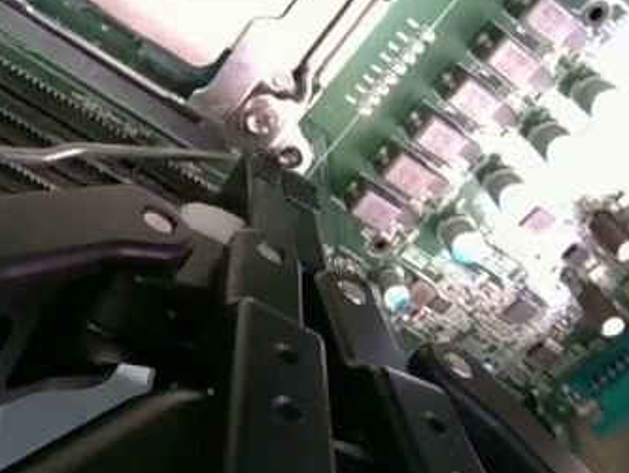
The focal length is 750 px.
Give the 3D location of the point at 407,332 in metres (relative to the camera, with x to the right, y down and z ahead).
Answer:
(0.023, 0.024, 0.197)

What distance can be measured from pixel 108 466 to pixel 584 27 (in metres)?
0.13

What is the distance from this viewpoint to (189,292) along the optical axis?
0.11 meters

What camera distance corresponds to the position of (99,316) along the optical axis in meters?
0.10

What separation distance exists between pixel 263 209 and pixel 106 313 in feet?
0.14

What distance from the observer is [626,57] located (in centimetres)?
16.7

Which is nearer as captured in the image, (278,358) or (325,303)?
(278,358)

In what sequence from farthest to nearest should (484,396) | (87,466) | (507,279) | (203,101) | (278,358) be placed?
1. (507,279)
2. (203,101)
3. (484,396)
4. (278,358)
5. (87,466)

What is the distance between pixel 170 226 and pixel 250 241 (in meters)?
0.01

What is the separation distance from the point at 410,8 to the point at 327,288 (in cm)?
6.3

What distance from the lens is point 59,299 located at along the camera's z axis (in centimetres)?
10.0

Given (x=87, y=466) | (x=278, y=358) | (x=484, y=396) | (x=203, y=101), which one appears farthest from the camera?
(x=203, y=101)

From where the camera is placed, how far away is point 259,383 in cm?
8.6

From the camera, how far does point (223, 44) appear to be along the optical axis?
144 millimetres

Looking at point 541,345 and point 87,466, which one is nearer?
point 87,466

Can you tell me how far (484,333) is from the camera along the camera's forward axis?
201mm

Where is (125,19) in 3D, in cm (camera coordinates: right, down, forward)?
(-3.6, -4.1, 13.8)

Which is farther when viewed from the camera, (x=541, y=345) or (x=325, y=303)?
(x=541, y=345)

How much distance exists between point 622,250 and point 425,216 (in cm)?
4.3

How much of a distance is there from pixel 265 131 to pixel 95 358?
0.223 ft

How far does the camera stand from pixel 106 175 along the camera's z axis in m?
0.16

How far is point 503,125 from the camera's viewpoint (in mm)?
170

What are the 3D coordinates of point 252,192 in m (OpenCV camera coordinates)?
(-0.012, -0.008, 0.141)
